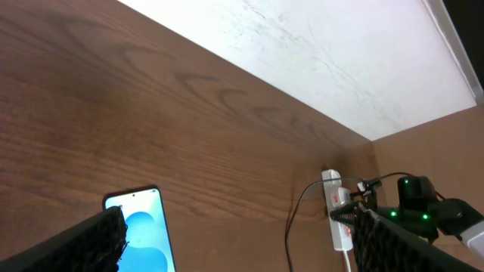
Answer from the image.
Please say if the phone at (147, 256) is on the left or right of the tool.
left

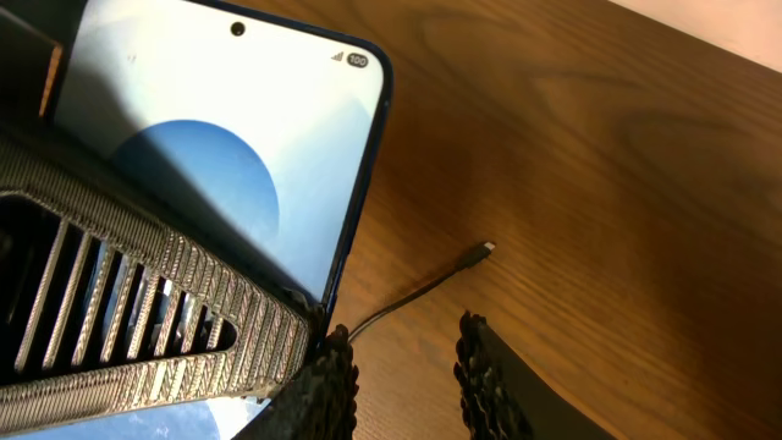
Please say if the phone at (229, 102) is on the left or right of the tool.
left

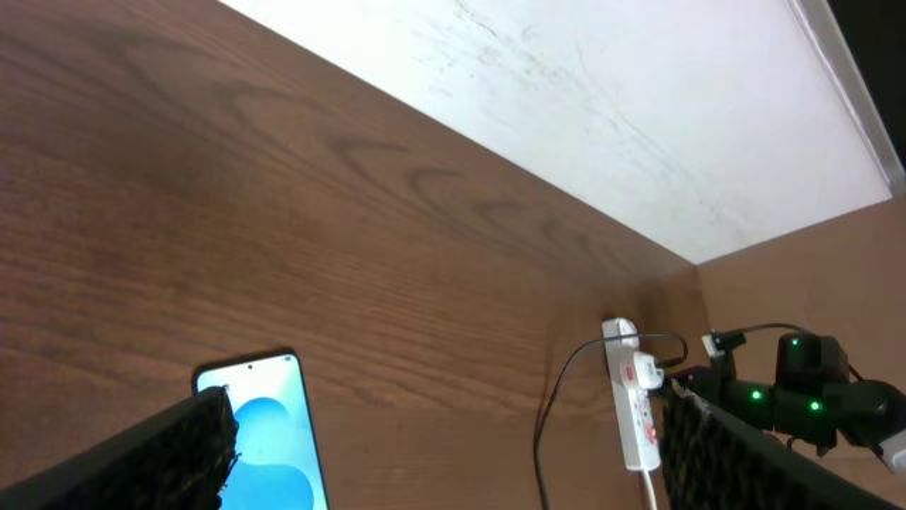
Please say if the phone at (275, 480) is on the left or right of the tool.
left

